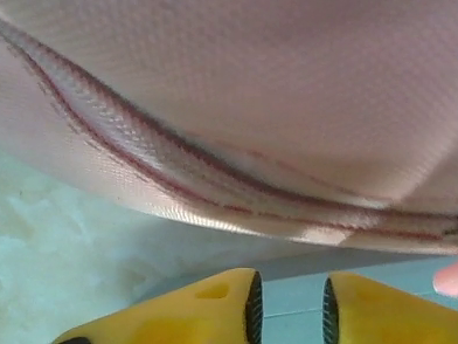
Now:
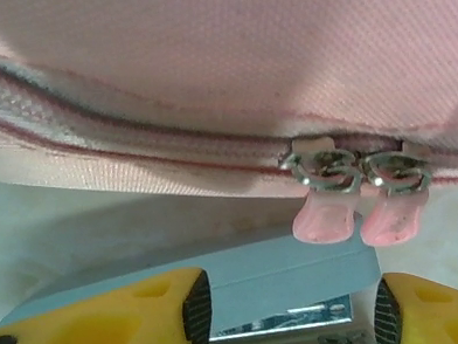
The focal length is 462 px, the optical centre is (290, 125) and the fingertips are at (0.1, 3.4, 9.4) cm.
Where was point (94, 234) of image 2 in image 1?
[198, 239]
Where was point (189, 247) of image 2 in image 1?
[289, 262]
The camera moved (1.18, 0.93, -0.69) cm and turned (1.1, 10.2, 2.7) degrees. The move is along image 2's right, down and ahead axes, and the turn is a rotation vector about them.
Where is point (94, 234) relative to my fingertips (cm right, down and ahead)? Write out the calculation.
Same point in image 1: (198, 239)
Lens distortion: small
With the camera's turn undone = (198, 239) rotated by (-1.1, -10.2, -2.7) degrees = (114, 261)
Shift in y = 261 - 234 = 27 px
Pixels from centre = 261 - 125 = 136 px
Depth = (focal length * move down - pixels from centre * move ahead) / shift = (462 * 0.93 - 136 * (-0.69)) / 27 = (429.66 - (-93.84)) / 27 = 523.5 / 27 = 19.4 cm
Right of the camera = (x - centre x) * depth / focal length = (94 - 290) * 19.4 / 462 = -8.2 cm
Down from the camera = (y - centre y) * depth / focal length = (234 - 125) * 19.4 / 462 = 4.6 cm
Offset = (right, down, depth) - fingertips = (-8.2, 4.6, 19.4) - (0.1, 3.4, 9.4) = (-8.3, 1.2, 10.0) cm
If I closed now, would that point be between the fingertips? no
